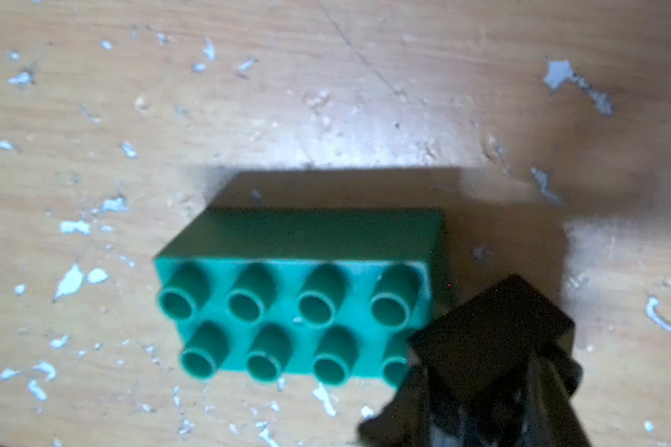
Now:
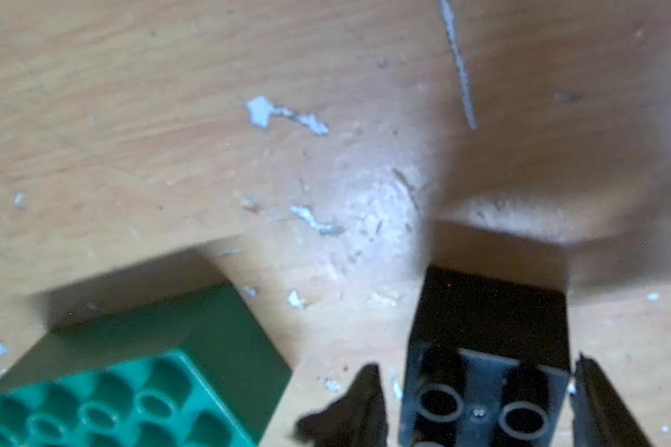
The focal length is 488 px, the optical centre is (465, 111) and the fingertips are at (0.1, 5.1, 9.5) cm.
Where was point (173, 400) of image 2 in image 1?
[408, 308]
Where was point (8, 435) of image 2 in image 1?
[189, 302]
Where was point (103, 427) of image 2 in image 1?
[309, 318]
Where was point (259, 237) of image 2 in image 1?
[480, 184]
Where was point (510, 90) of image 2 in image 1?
out of view
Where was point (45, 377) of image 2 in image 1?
[227, 254]
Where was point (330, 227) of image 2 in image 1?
[557, 197]
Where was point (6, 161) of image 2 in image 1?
[256, 26]
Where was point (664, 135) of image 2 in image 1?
out of view
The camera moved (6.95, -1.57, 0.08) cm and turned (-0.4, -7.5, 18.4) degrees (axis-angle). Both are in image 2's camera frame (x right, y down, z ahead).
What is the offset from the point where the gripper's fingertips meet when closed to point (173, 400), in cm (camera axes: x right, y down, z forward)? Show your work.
Match in image 1: (408, 308)
Lens distortion: small
Without the rotation = (408, 308) rotated by (0.4, 7.5, -18.4) degrees = (535, 302)
Disparity in x = 535 - 173 = 362 px
Pixels from centre = 535 - 465 = 70 px
Depth = (focal length × move right - pixels from centre × move ahead) / disparity = (488 × 6.95 - 70 × 0.08) / 362 = (3391.6 - 5.6) / 362 = 3386 / 362 = 9.4 cm
Right of the camera ≈ -5.6 cm
Down from the camera ≈ 5.2 cm
Offset = (right, down, depth) - fingertips = (-5.6, 5.2, 9.4) - (0.1, 5.1, 9.5) = (-5.7, 0.1, -0.1) cm
Would closing now pinch that exact spot? no
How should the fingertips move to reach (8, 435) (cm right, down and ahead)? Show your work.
Match in image 1: (189, 302)
Lens distortion: small
Without the rotation = (189, 302) rotated by (0.4, 7.5, -18.4) degrees = (335, 351)
Disparity in x = 335 - 8 = 327 px
Pixels from centre = 335 - 465 = -130 px
Depth = (focal length × move right - pixels from centre × move ahead) / disparity = (488 × 6.95 - (-130) × 0.08) / 327 = (3391.6 - (-10.4)) / 327 = 3402 / 327 = 10.4 cm
Right of the camera ≈ -9.8 cm
Down from the camera ≈ 6.5 cm
Offset = (right, down, depth) - fingertips = (-9.8, 6.5, 10.4) - (0.1, 5.1, 9.5) = (-9.9, 1.4, 0.9) cm
Would closing now pinch that exact spot? no
